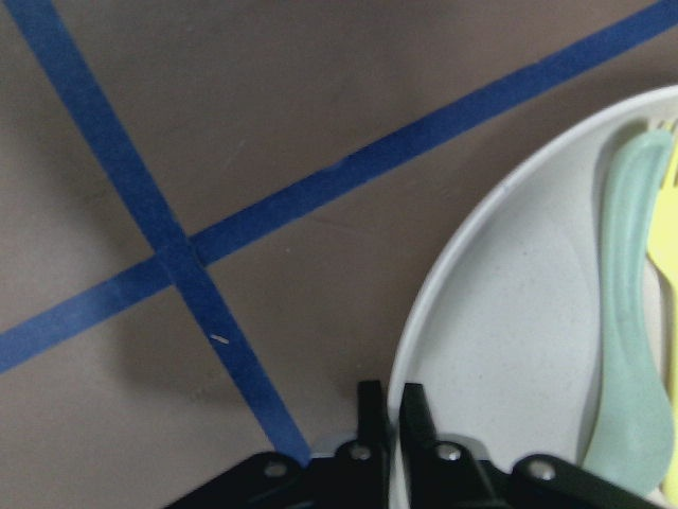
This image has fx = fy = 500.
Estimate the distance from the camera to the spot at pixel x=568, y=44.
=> about 16.9 centimetres
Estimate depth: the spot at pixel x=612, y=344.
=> about 19.3 centimetres
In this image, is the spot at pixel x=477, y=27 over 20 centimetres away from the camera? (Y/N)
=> N
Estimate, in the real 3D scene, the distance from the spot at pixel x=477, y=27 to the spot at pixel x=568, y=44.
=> about 3.5 centimetres
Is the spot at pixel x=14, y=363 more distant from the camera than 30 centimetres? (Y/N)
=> N
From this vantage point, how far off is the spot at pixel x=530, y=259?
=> about 18.2 centimetres
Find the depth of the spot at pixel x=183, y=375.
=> about 16.5 centimetres
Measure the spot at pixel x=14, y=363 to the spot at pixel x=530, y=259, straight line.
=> about 17.5 centimetres
